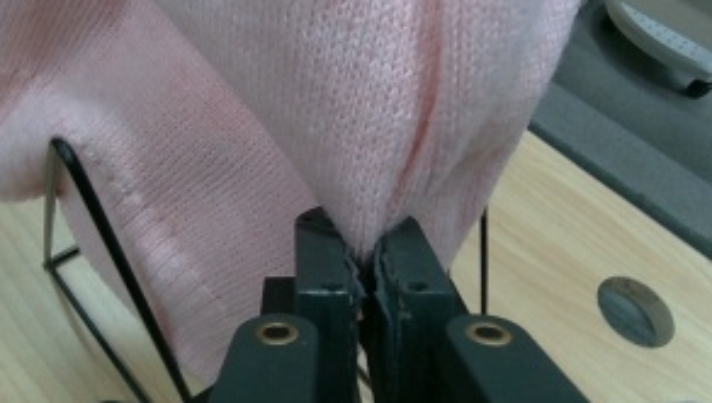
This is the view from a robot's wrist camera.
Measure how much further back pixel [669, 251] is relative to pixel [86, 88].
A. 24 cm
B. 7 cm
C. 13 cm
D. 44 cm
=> A. 24 cm
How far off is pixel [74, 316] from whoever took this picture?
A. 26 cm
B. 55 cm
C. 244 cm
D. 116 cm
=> A. 26 cm
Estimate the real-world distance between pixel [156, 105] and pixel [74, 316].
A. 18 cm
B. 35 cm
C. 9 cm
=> A. 18 cm
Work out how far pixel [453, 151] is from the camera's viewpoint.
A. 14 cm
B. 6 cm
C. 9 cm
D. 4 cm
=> C. 9 cm
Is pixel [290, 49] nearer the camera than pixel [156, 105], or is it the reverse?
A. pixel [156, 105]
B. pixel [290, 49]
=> B. pixel [290, 49]
